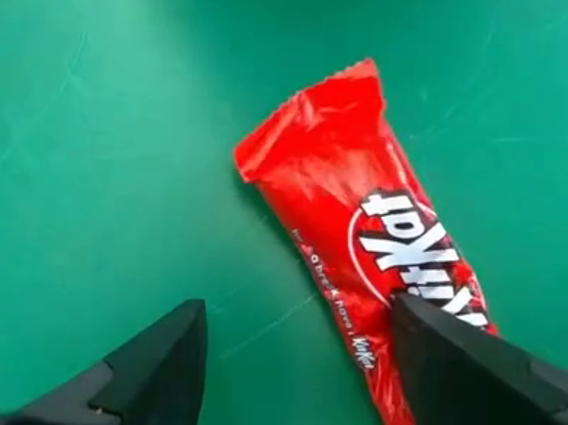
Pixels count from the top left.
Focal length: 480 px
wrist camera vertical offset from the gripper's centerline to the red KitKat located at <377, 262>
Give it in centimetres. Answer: Up: 1.5 centimeters
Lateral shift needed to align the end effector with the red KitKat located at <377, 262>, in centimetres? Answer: Right: 1.7 centimeters
